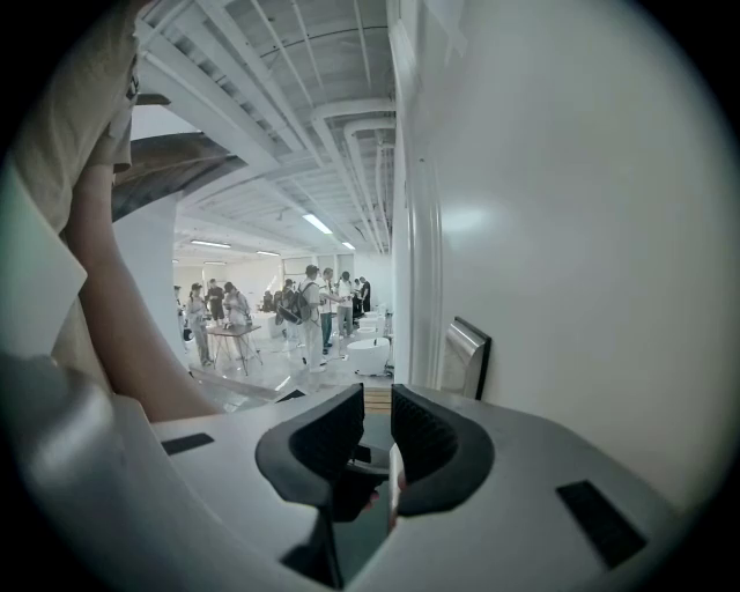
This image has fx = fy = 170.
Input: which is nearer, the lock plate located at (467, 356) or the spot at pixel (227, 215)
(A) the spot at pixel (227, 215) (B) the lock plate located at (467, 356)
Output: (B) the lock plate located at (467, 356)
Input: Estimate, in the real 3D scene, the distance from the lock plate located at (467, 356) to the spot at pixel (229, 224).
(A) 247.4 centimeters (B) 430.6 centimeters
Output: (B) 430.6 centimeters
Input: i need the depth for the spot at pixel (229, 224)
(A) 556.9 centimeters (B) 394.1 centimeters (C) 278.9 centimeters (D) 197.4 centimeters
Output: (C) 278.9 centimeters
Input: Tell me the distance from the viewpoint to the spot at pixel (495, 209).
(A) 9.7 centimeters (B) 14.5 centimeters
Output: (A) 9.7 centimeters
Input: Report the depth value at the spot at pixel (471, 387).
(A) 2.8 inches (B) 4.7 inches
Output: (B) 4.7 inches
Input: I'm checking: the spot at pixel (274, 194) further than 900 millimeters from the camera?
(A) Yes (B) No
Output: (A) Yes
